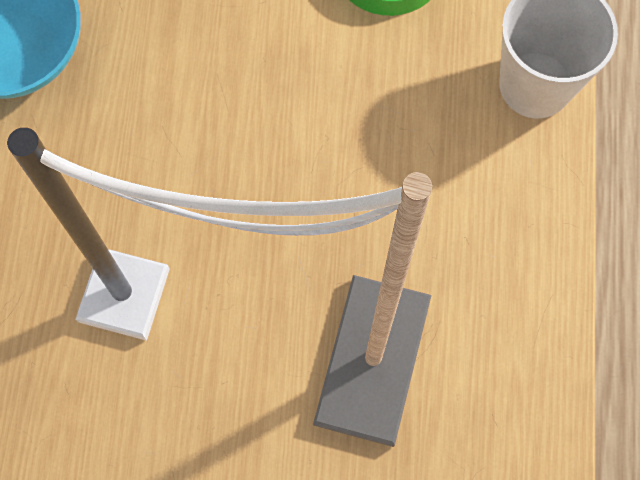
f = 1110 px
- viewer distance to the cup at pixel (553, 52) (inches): 34.8
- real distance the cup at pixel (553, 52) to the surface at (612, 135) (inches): 37.7
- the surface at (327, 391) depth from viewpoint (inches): 31.4
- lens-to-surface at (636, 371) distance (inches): 66.3
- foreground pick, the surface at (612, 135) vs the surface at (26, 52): surface at (26, 52)
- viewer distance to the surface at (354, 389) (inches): 31.5
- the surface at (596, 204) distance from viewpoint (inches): 69.4
